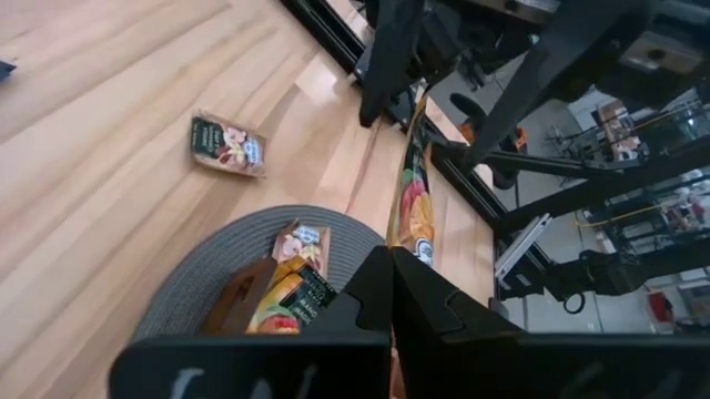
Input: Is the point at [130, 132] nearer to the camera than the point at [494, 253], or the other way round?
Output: point at [130, 132]
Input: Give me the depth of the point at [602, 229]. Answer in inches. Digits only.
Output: 170.5
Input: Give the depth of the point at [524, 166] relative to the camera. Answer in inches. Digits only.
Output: 23.7
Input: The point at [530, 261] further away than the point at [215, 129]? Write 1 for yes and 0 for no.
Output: 1
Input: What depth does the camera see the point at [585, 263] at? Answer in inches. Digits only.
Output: 30.1
